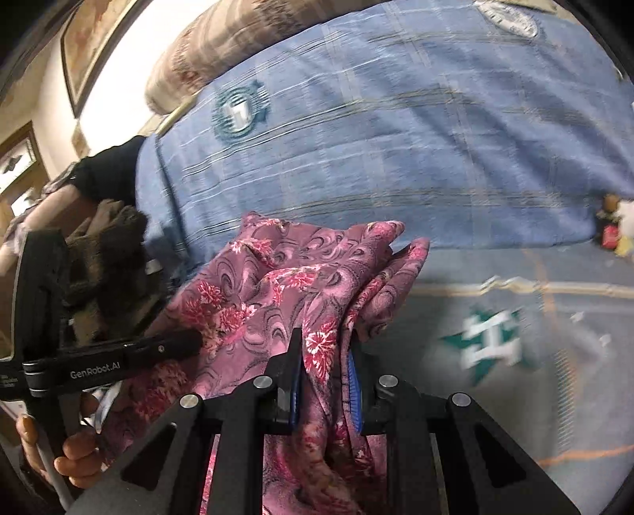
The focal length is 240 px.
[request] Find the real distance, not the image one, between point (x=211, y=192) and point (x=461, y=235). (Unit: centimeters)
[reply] 47.4 cm
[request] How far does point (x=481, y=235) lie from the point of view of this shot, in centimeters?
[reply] 30.8 cm
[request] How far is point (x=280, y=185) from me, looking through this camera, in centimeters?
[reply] 39.8 cm
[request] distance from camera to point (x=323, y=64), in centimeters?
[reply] 28.5 cm
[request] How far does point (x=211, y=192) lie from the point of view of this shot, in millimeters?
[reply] 455 mm
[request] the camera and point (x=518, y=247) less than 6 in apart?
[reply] No
